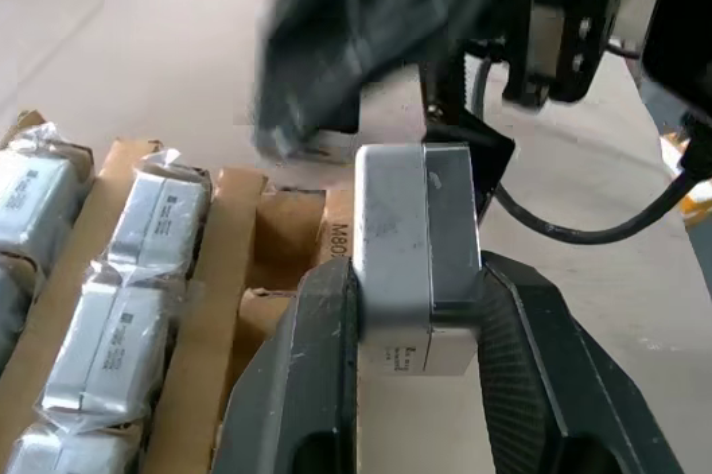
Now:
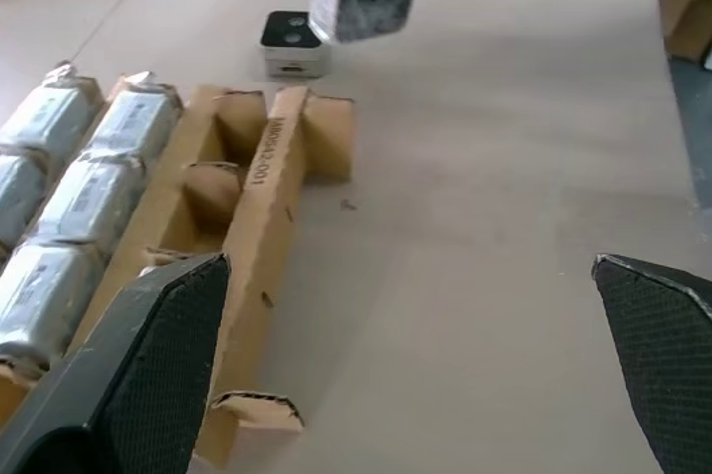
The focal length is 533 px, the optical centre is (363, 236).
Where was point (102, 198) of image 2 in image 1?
[144, 347]
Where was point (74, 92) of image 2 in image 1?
[63, 165]
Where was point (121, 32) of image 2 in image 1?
[93, 72]
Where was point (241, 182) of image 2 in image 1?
hidden
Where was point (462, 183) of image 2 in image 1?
hidden
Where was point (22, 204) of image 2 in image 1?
out of view
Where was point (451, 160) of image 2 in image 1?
hidden
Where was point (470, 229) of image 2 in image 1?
hidden
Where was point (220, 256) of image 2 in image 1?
on the gripper
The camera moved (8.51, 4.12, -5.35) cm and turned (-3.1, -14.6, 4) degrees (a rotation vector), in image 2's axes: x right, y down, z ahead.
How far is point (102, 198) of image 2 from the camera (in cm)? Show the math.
In image 1: (144, 347)
Lens distortion: small
Without the rotation = (144, 347) rotated by (3.1, 14.6, -4) degrees = (298, 320)
Shift in x = 298 - 102 = 196 px
Pixels from centre = 298 - 363 = -65 px
Depth = (focal length · move right - pixels from centre · move ahead) / shift = (533 · 8.51 - (-65) · (-5.35)) / 196 = (4535.83 - 347.75) / 196 = 4188.08 / 196 = 21.4 cm
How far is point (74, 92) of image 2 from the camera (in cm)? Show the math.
In image 1: (63, 165)
Lens distortion: small
Without the rotation = (63, 165) rotated by (3.1, 14.6, -4) degrees = (216, 159)
Shift in x = 216 - 74 = 142 px
Pixels from centre = 216 - 363 = -147 px
Depth = (focal length · move right - pixels from centre · move ahead) / shift = (533 · 8.51 - (-147) · (-5.35)) / 142 = (4535.83 - 786.45) / 142 = 3749.38 / 142 = 26.4 cm
